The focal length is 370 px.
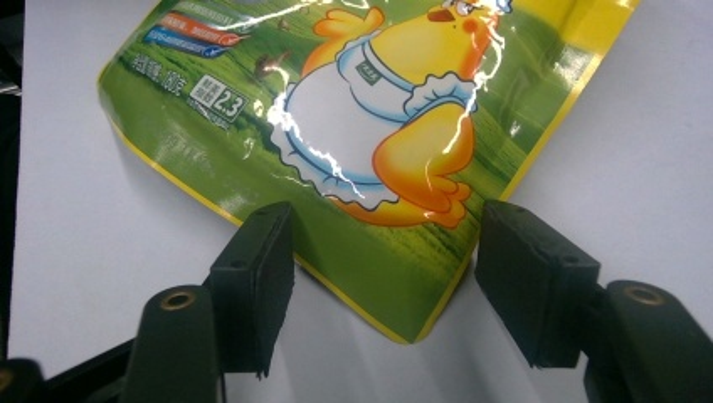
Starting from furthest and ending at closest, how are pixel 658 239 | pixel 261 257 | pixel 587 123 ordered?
pixel 587 123
pixel 658 239
pixel 261 257

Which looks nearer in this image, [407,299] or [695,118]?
[407,299]

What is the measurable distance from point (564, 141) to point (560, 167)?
0.012 m

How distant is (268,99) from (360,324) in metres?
0.064

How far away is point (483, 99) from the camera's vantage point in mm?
92

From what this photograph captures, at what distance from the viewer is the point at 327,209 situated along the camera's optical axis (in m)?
0.089

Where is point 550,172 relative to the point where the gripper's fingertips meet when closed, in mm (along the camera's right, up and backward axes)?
(57, 16, -11)

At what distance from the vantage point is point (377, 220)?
0.288 feet

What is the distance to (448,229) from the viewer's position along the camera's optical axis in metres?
0.089

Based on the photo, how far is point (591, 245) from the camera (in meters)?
0.111

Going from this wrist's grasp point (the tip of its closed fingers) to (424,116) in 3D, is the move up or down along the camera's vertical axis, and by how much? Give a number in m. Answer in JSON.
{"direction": "up", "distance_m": 0.028}

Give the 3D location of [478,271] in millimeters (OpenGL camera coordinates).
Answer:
(30, -17, -90)

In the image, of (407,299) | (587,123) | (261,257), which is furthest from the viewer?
(587,123)

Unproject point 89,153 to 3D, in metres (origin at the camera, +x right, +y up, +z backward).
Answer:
(-0.094, 0.017, -0.128)

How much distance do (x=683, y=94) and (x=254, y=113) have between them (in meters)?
0.161

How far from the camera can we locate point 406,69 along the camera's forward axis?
0.093 metres

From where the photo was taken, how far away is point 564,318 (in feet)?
0.212

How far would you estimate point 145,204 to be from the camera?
11.8 centimetres

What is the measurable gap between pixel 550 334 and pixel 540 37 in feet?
0.248

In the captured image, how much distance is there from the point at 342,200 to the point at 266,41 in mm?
50

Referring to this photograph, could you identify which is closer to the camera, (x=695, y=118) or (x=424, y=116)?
(x=424, y=116)

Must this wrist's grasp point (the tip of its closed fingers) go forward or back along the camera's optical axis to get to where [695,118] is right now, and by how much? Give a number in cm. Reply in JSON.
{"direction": "forward", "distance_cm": 2.3}

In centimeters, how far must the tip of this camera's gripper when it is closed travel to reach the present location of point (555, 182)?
6.0

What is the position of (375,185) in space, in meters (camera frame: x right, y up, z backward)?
(0.005, 0.004, -0.089)

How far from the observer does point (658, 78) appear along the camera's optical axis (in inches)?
5.71

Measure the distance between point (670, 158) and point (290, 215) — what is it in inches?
5.22

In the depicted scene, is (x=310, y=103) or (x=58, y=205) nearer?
(x=310, y=103)
